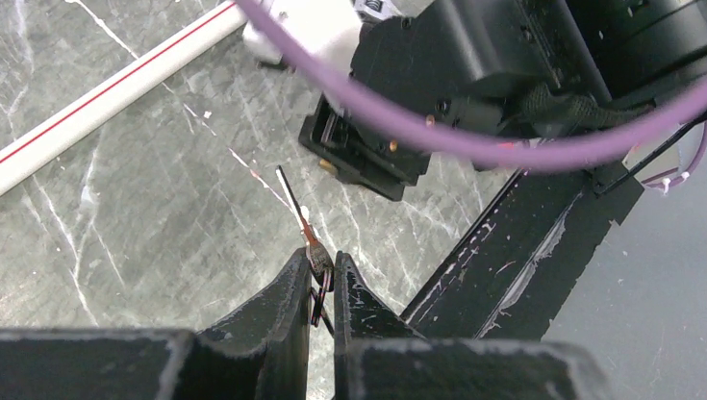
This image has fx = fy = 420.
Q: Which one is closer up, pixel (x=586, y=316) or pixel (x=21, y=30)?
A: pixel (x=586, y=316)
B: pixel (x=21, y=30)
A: B
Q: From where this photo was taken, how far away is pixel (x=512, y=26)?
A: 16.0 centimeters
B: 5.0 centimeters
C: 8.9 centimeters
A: A
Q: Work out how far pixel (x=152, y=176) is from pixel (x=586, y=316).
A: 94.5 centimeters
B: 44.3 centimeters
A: B
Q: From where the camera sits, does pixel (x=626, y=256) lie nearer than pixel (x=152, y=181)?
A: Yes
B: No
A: B
